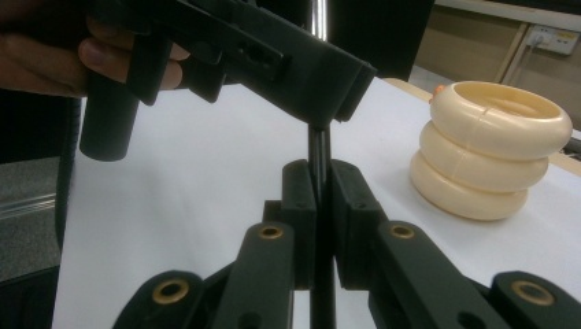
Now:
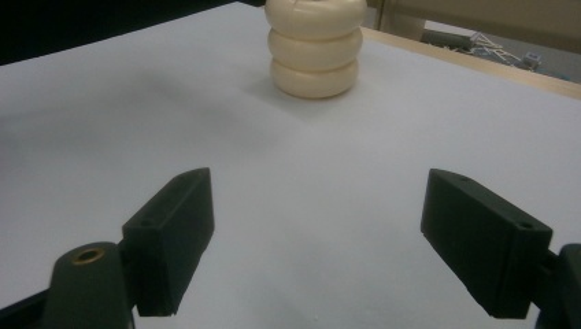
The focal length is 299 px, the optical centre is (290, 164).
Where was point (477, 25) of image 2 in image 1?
out of view
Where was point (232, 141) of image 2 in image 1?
hidden
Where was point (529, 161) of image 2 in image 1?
out of view
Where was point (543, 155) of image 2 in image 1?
out of view
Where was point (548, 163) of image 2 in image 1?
out of view
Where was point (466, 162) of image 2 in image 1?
out of view
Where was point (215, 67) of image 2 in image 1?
[341, 141]
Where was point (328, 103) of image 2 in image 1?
[477, 226]
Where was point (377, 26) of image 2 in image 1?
hidden
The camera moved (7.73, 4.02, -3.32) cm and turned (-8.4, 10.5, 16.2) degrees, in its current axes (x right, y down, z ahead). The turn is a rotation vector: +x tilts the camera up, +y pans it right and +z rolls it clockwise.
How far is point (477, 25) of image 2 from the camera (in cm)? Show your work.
Same point in image 1: out of view, so can't triangulate
Depth ~ 135.0 cm
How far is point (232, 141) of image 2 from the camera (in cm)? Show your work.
Same point in image 1: hidden, so can't triangulate
Depth ~ 28.1 cm
